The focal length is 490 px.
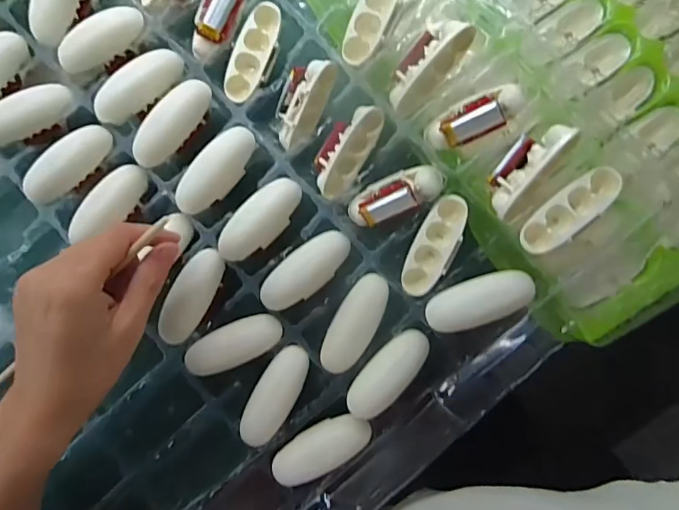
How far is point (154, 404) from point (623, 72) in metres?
0.406

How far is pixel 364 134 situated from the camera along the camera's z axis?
31.7cm

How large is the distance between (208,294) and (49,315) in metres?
0.103

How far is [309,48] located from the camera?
0.323m

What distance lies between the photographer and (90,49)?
34.1 cm

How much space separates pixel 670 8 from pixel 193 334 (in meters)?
0.403

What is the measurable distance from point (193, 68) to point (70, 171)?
109 mm

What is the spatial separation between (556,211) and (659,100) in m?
0.133

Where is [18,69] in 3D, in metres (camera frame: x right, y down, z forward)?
(-0.227, -0.131, 0.347)

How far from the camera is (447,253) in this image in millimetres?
302

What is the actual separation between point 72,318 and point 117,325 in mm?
23

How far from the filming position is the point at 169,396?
13.73 inches

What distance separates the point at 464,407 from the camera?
305 millimetres

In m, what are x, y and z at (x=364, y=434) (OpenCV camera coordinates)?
(0.015, 0.113, 0.308)

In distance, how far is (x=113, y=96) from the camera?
12.93 inches

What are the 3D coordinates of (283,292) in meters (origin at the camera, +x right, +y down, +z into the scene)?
(-0.036, 0.024, 0.316)

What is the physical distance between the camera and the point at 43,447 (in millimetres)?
250

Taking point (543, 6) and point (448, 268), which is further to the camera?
point (543, 6)

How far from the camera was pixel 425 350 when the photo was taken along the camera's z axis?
1.039 ft
